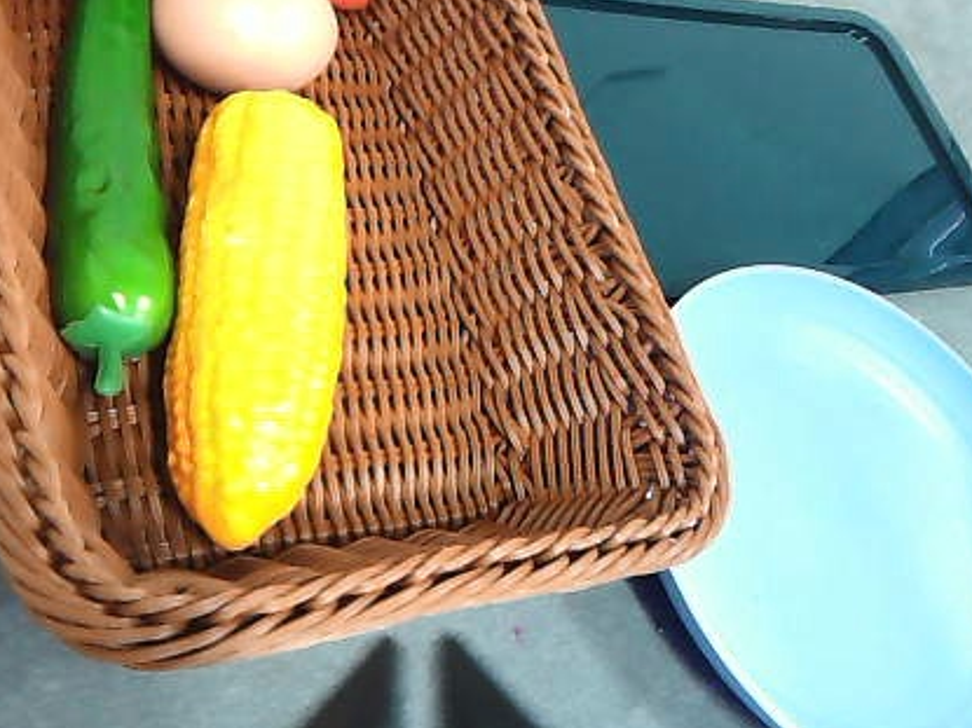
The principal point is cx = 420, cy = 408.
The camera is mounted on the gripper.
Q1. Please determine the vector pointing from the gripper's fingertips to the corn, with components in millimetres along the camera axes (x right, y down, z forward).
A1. (-44, -54, 154)

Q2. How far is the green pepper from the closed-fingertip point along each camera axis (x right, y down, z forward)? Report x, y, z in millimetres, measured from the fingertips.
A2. (-87, -102, 173)

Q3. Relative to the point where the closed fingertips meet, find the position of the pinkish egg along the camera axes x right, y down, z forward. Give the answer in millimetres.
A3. (-56, -151, 208)

